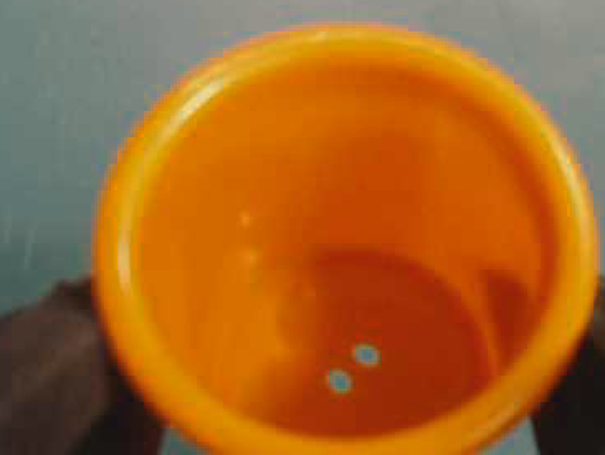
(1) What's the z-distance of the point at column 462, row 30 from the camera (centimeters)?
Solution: Roughly 25.8 centimeters
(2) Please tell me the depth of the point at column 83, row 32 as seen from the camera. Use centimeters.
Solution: Roughly 26.4 centimeters
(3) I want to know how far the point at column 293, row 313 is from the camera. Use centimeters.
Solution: Roughly 16.1 centimeters
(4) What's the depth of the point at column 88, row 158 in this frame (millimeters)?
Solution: Roughly 247 millimeters
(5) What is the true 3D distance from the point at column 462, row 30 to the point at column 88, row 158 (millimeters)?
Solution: Roughly 95 millimeters
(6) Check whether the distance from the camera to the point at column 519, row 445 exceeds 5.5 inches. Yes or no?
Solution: Yes
